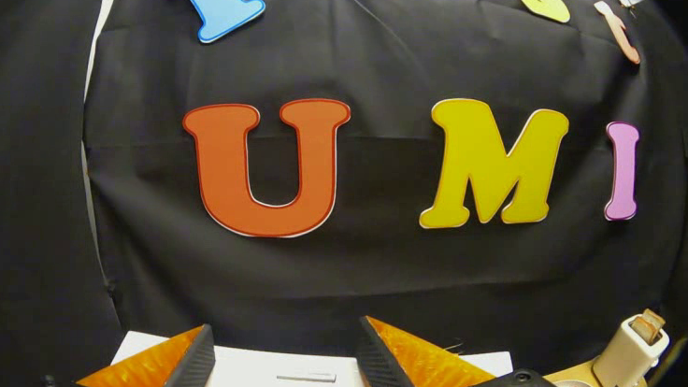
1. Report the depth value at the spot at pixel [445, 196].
The distance from the camera to the spot at pixel [445, 196] is 21 inches.
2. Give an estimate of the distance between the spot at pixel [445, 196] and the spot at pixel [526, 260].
The estimated distance from the spot at pixel [526, 260] to the spot at pixel [445, 196] is 10 inches.
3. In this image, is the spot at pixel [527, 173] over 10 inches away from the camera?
yes
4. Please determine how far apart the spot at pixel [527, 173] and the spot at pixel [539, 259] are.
The spot at pixel [527, 173] and the spot at pixel [539, 259] are 8 inches apart.
